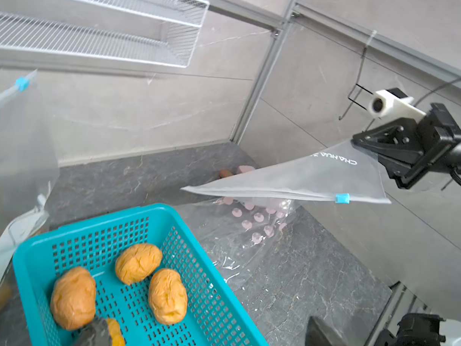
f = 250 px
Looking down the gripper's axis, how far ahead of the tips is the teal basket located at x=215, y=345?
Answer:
21 cm
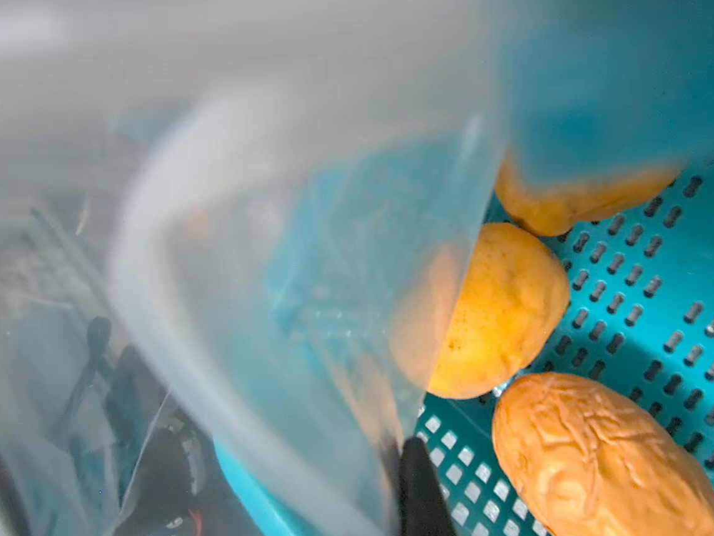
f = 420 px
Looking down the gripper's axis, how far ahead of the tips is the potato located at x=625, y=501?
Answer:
3 cm
